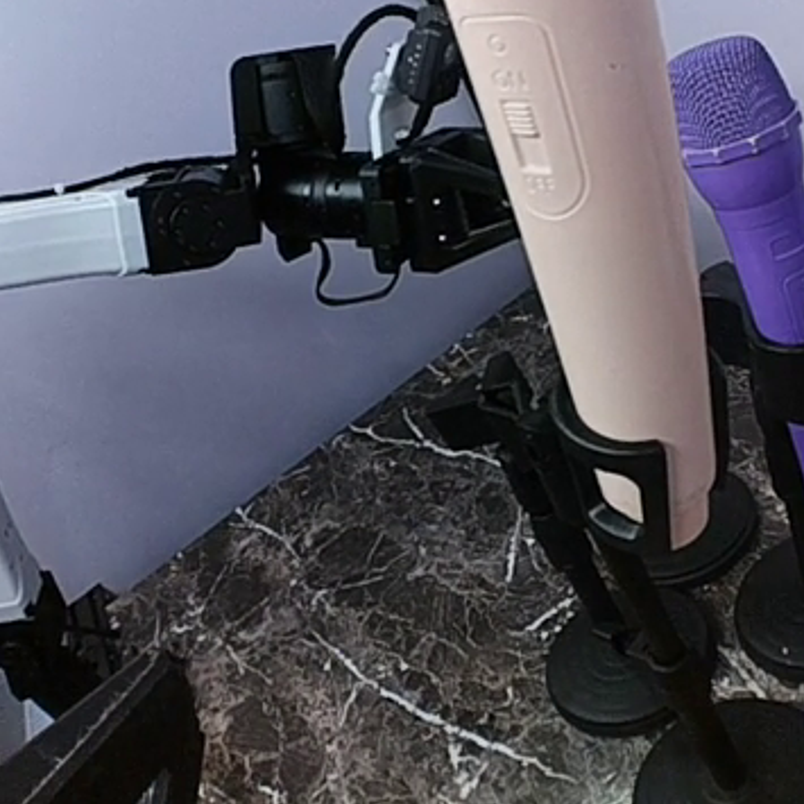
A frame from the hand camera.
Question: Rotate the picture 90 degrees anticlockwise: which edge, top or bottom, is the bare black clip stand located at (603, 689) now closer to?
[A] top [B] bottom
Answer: [A]

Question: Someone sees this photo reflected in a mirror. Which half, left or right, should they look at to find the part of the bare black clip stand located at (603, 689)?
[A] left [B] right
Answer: [A]

